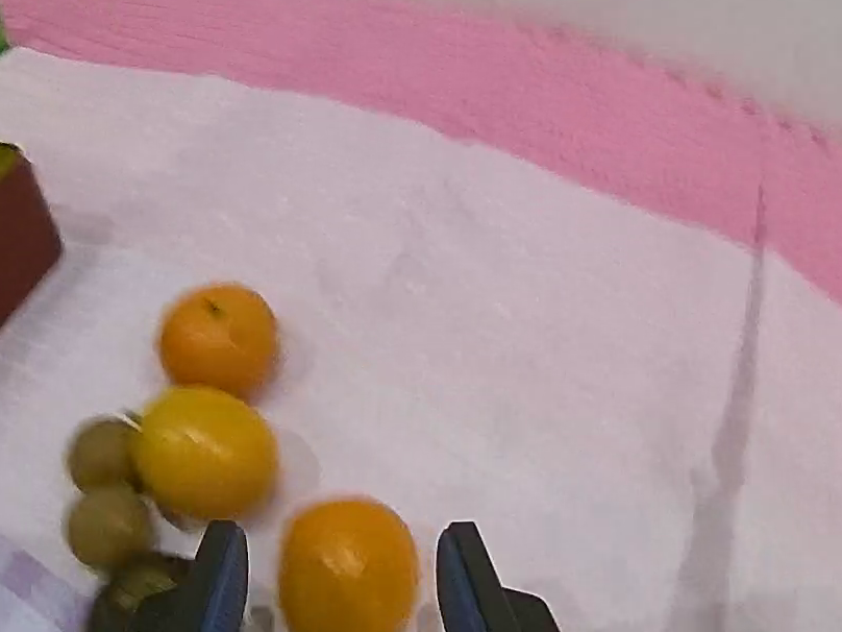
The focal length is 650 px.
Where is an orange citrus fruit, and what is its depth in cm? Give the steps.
Location: (207, 460)
Edges: (136, 435), (276, 473)
Size in pixels = sqrt((276 - 136)**2 + (473 - 435)**2) = 145 px
Actual size ~ 3.8 cm
Depth = focal length * actual size / size in pixels = 650 * 3.8 / 145 = 17.0 cm
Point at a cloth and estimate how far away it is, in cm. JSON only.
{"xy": [740, 479], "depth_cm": 17.7}
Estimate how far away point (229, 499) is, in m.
0.164
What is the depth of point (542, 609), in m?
0.091
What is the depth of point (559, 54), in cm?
33.0
